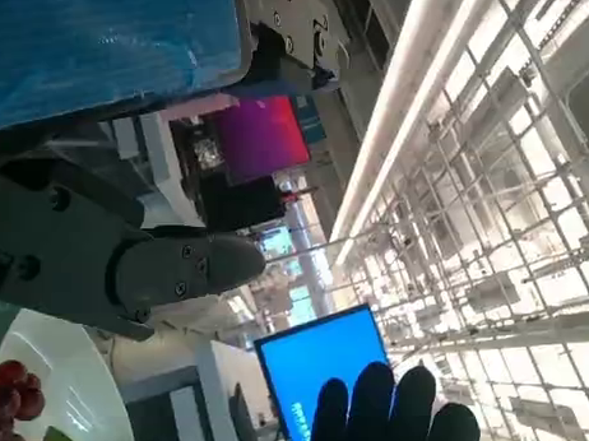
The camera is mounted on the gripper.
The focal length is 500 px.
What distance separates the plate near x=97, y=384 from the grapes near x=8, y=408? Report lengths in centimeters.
19

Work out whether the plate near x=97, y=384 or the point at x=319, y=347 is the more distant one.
point at x=319, y=347

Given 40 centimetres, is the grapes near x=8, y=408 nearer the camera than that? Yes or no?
yes

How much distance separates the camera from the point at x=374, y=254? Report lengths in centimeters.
605

